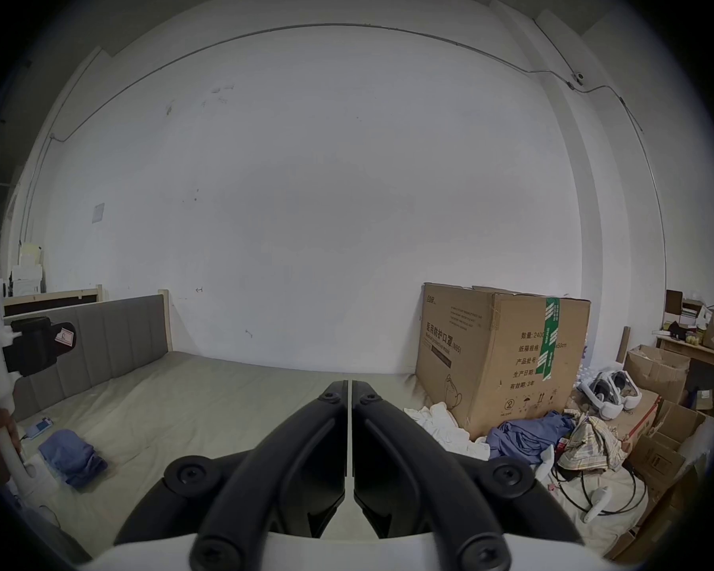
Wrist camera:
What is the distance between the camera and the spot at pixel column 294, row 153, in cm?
The spot at pixel column 294, row 153 sits about 109.0 centimetres away.

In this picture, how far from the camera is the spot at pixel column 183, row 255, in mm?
About 1084 millimetres from the camera.

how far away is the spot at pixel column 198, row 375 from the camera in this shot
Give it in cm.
85.4 centimetres from the camera.

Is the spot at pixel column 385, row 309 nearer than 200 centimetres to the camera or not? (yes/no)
Yes.

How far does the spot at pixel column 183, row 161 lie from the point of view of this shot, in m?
Depth: 1.051 metres.

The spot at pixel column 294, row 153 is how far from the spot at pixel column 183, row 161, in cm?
About 80.7 centimetres, straight-line.

